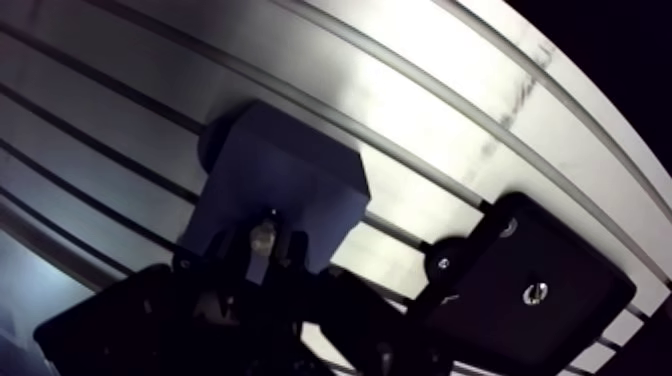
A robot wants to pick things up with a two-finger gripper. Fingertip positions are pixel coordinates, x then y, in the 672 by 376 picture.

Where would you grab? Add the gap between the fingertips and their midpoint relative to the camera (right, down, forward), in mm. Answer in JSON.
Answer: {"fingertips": [[510, 298], [554, 282]], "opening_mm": 44, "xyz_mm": [173, 80, 292]}

